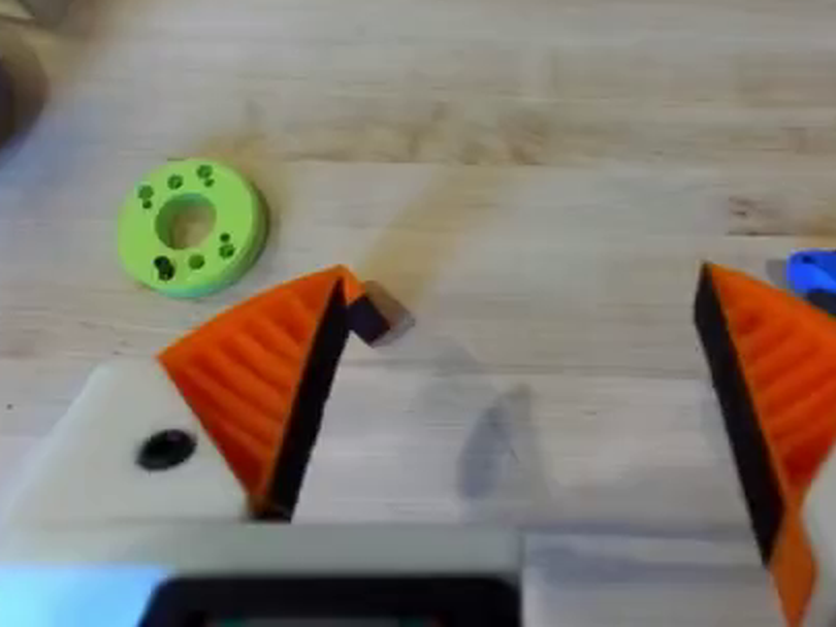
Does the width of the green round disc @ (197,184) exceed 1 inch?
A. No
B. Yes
B
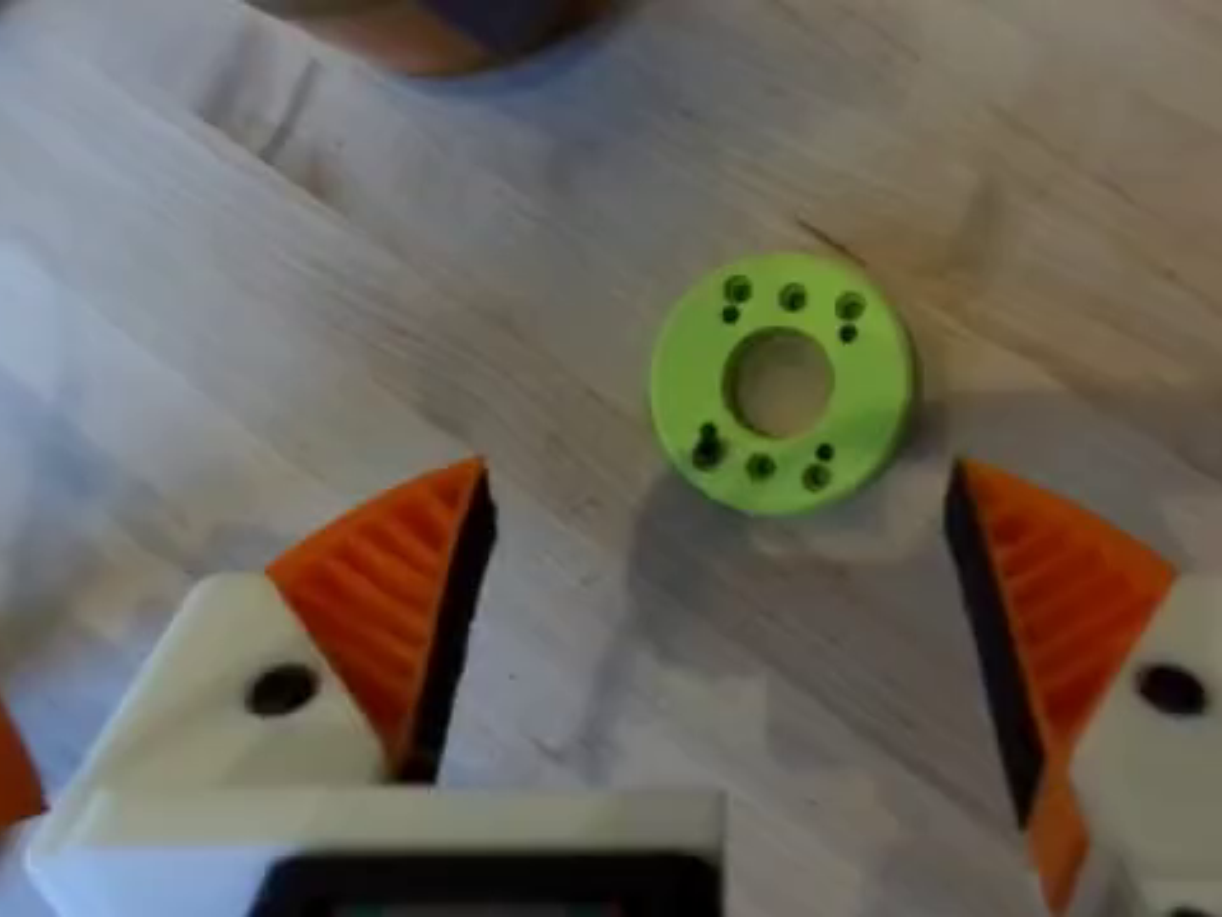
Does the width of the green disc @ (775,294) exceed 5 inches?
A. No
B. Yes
A
